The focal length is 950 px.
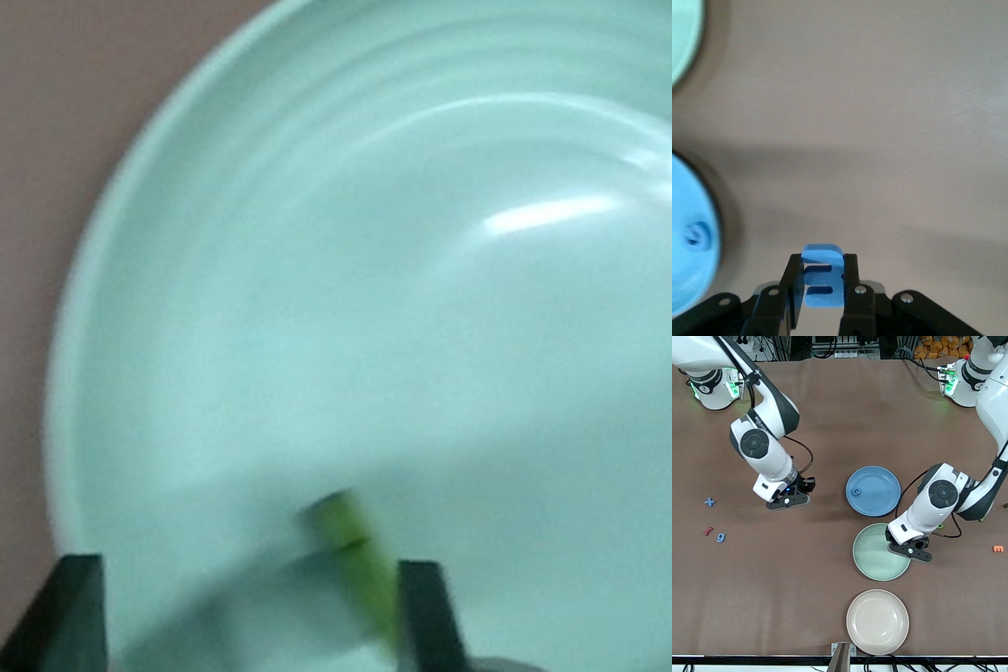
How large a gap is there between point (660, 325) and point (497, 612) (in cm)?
7.2

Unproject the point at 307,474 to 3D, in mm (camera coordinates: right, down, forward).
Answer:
(-6, 29, 203)

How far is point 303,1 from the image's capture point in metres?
0.182

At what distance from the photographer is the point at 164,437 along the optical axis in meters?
0.199

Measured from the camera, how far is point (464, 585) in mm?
208

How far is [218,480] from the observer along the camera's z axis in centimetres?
20.1

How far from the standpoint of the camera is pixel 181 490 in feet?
0.654

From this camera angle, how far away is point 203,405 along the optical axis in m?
0.200

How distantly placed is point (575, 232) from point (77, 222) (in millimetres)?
109

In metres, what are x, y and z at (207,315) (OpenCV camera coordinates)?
(-0.027, -0.005, 0.200)

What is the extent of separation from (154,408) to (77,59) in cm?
7.8

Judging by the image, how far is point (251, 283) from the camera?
20.1cm

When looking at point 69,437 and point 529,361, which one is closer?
point 69,437

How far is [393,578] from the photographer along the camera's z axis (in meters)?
0.205

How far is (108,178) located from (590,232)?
0.106 m

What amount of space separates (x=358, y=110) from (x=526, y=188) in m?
0.041

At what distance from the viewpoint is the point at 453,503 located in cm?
20.8

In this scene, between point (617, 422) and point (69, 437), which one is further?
point (617, 422)

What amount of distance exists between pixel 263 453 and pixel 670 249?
10.0 centimetres

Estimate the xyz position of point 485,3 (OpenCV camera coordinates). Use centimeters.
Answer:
(3.1, -6.9, 19.2)
